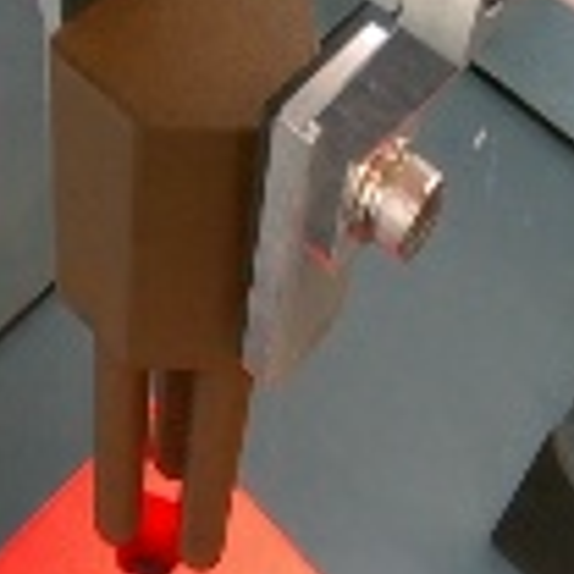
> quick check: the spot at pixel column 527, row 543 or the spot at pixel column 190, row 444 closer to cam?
the spot at pixel column 190, row 444
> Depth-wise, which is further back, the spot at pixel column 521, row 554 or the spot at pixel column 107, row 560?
the spot at pixel column 521, row 554
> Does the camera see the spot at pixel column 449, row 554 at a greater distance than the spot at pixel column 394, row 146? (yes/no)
yes
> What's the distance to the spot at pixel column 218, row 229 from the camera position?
14.1 centimeters
